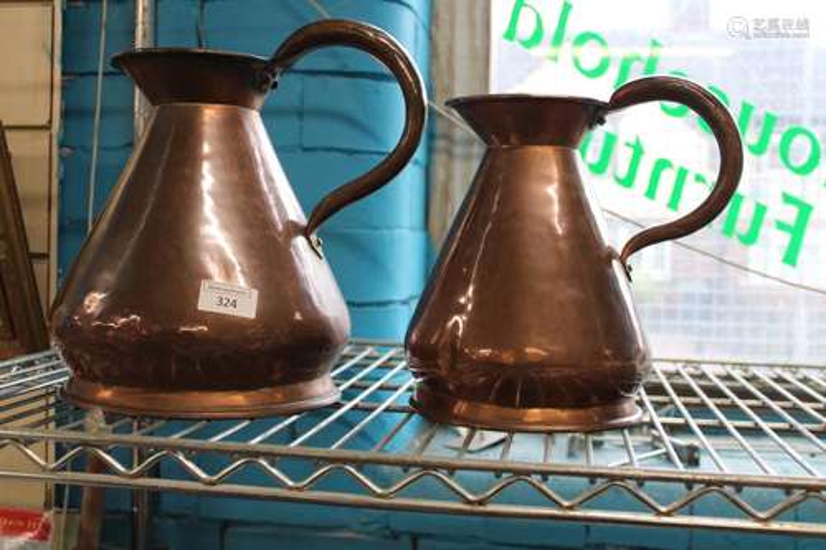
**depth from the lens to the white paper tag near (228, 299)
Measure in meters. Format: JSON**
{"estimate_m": 1.19}

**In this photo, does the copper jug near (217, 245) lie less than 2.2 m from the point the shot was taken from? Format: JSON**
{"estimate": true}

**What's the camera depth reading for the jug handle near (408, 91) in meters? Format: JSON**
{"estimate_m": 1.24}

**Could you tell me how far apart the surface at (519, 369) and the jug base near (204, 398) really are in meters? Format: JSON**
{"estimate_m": 0.25}

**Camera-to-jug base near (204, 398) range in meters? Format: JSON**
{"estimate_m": 1.19}

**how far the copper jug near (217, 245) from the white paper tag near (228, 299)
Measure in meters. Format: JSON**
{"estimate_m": 0.05}

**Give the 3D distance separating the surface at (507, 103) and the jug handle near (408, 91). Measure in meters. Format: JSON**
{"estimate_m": 0.08}

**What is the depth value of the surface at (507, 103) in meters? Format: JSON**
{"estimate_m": 1.23}

